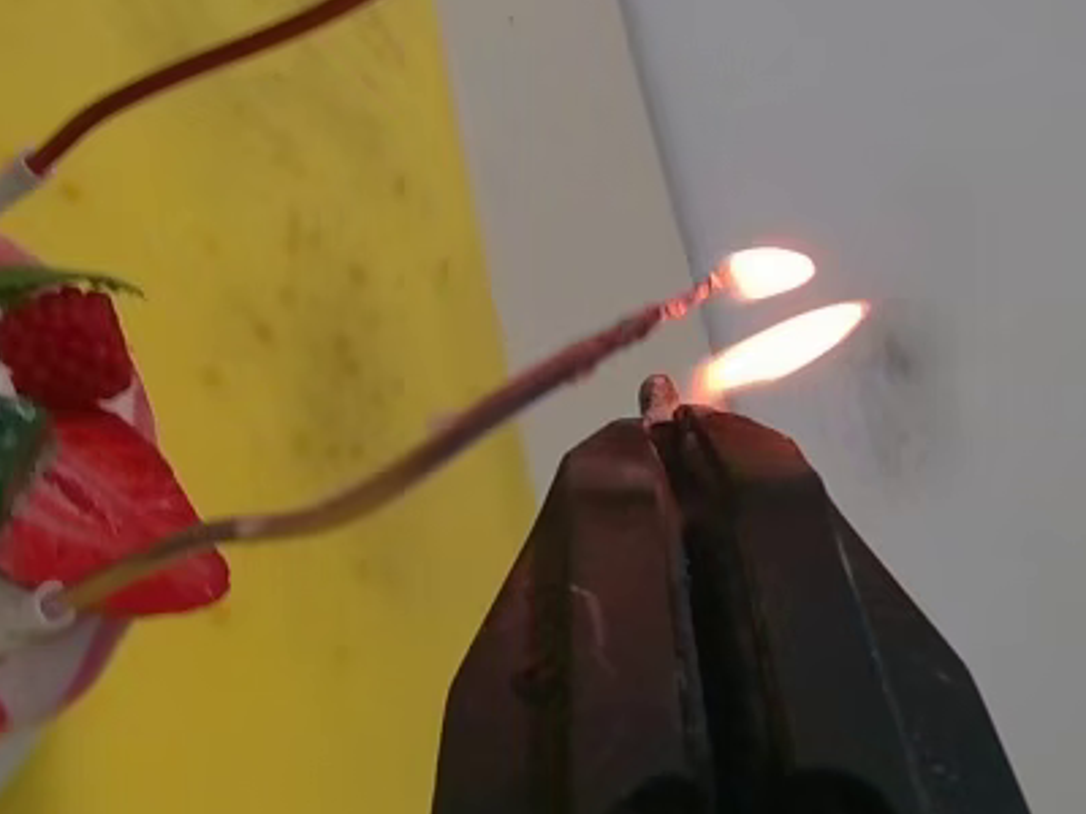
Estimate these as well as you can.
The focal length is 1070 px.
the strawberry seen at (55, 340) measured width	1.6 cm
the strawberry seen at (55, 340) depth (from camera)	14.8 cm
